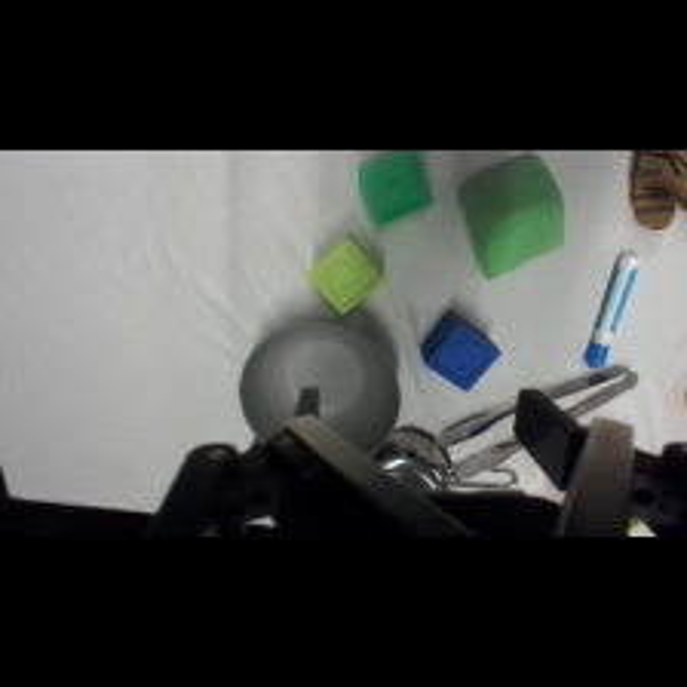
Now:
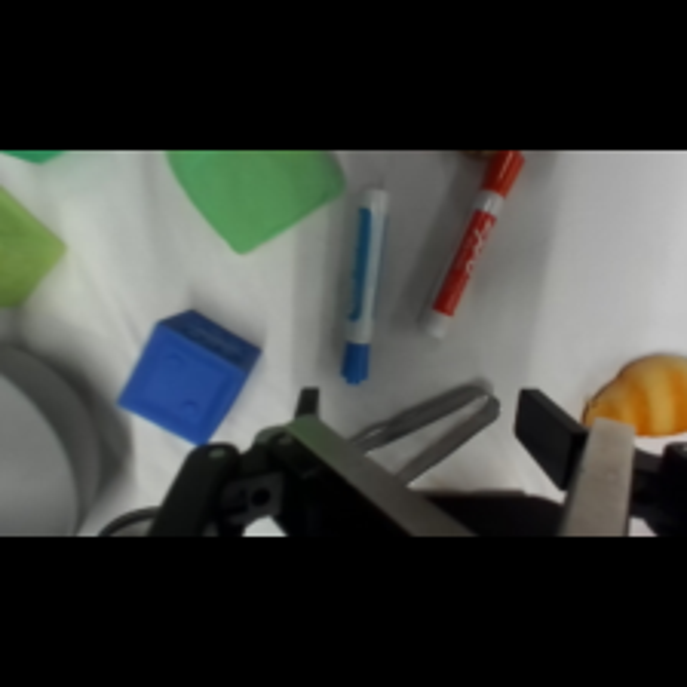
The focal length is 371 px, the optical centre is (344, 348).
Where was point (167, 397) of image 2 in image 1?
[452, 363]
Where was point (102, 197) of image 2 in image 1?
[411, 243]
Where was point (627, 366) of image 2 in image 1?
out of view
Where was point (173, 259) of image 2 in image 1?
[444, 280]
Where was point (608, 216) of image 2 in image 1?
out of view
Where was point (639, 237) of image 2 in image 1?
out of view
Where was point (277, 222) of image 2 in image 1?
[519, 264]
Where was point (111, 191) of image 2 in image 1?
[417, 240]
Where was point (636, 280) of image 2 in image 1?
out of view
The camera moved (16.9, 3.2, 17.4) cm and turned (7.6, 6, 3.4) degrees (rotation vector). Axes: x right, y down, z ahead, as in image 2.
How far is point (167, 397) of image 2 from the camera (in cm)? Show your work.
In image 1: (452, 363)
Lens distortion: small
With the camera's turn undone = (452, 363) rotated by (-7.6, -6, -3.4) degrees = (414, 407)
Shift in x = 414 - 167 = 247 px
Pixels from centre = 414 - 344 = 70 px
Depth = (focal length * move right - pixels from centre * move ahead) / shift = (371 * 16.9 - 70 * 17.4) / 247 = (6269.9 - 1218) / 247 = 5051.9 / 247 = 20.5 cm
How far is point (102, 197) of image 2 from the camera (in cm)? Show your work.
In image 1: (411, 243)
Lens distortion: small
With the camera's turn undone = (411, 243) rotated by (-7.6, -6, -3.4) degrees = (366, 293)
Shift in x = 366 - 102 = 264 px
Pixels from centre = 366 - 344 = 22 px
Depth = (focal length * move right - pixels from centre * move ahead) / shift = (371 * 16.9 - 22 * 17.4) / 264 = (6269.9 - 382.8) / 264 = 5887.1 / 264 = 22.3 cm
